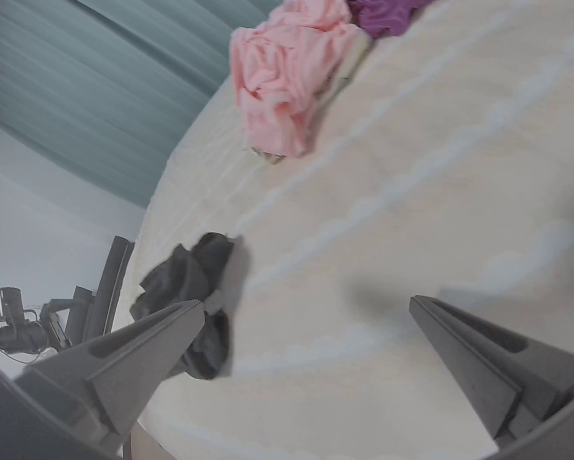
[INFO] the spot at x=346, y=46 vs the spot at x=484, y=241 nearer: The spot at x=484, y=241.
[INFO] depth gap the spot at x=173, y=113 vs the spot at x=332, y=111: 51 in.
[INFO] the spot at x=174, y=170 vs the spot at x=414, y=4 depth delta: 33 in.
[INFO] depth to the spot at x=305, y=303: 7 in.
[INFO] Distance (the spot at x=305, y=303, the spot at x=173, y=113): 74 in.
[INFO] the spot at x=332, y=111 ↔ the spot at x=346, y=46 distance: 3 in.
